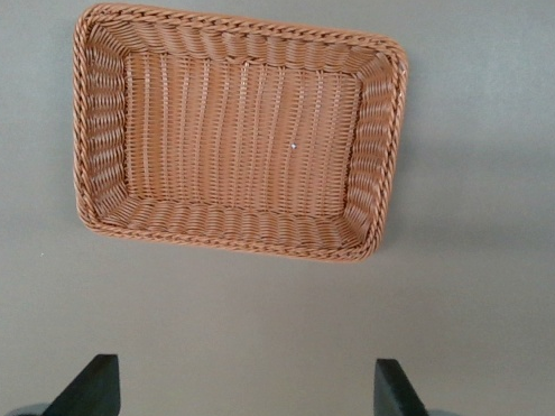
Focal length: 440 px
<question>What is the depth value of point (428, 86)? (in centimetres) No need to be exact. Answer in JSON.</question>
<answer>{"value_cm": 51}</answer>
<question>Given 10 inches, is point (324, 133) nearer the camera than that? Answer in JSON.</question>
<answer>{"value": false}</answer>
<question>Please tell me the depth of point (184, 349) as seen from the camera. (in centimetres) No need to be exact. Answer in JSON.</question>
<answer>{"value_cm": 59}</answer>
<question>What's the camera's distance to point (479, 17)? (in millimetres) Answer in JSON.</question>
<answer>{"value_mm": 495}</answer>
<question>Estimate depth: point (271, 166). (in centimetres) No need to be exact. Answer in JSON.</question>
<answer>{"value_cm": 53}</answer>
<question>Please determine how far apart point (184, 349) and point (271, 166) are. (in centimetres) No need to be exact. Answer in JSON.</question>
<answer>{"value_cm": 28}</answer>
